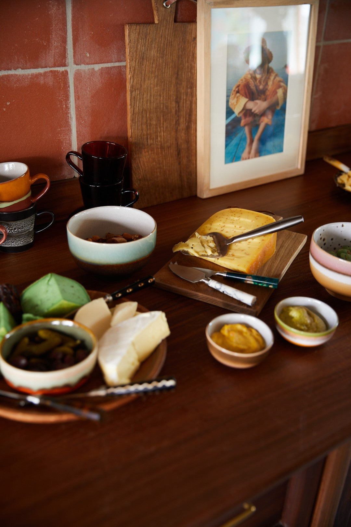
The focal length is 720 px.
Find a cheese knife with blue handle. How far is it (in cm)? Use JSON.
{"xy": [242, 277], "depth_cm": 114.8}
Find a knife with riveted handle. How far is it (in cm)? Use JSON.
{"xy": [128, 388], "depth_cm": 92.7}
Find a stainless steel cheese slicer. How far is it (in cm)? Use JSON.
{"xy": [251, 234], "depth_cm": 120.6}
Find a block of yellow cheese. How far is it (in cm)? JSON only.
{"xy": [238, 250], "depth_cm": 120.6}
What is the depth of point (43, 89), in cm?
125.8
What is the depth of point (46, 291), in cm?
103.0
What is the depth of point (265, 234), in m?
1.211
